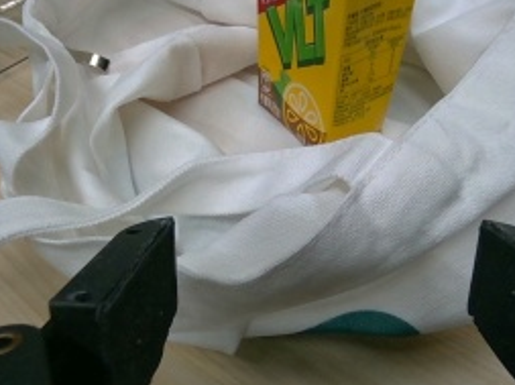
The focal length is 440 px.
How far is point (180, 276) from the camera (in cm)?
11.9
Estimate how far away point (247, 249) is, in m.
0.135
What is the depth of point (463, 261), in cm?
14.1
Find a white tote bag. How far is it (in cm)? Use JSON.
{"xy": [418, 202], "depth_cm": 12.7}
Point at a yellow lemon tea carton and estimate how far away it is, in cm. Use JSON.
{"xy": [336, 49], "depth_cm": 18.1}
